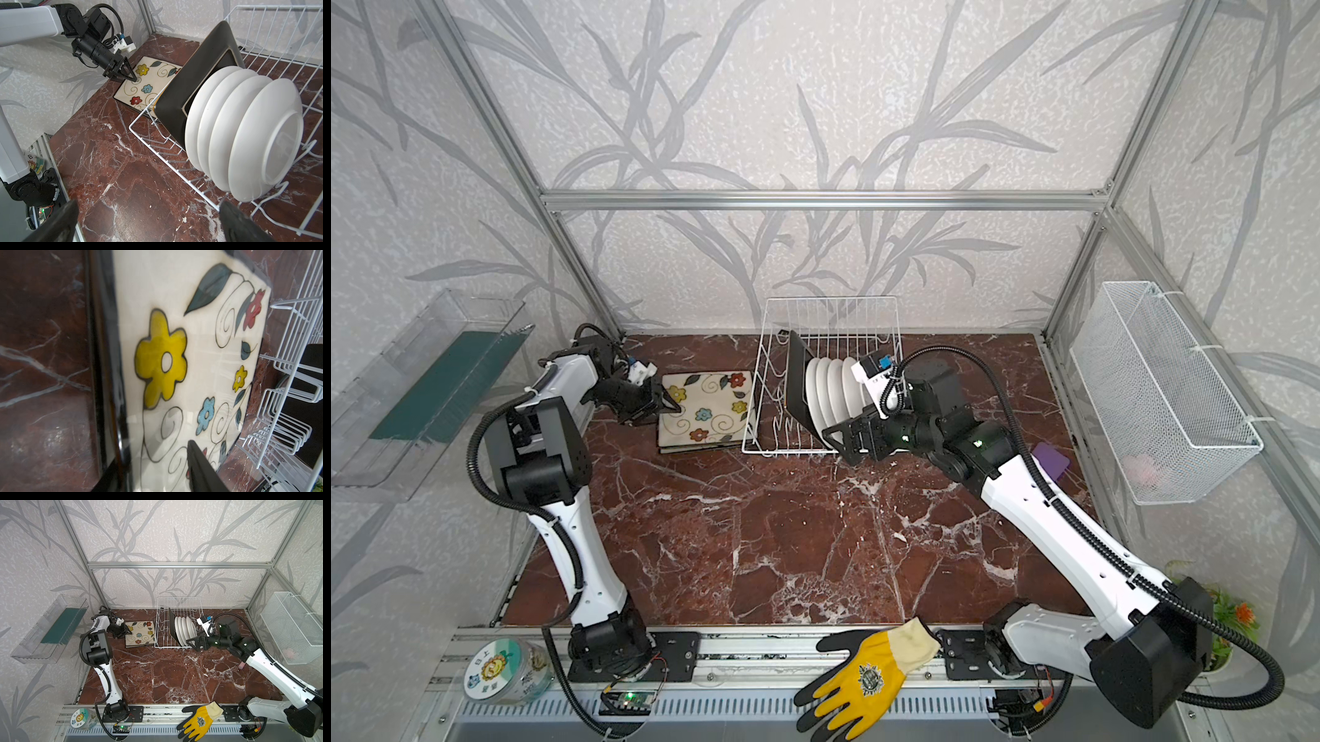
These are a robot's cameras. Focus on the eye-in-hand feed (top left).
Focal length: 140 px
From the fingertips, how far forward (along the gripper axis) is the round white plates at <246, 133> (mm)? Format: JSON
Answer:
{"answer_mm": 98}
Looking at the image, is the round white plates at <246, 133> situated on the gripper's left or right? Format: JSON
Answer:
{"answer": "right"}
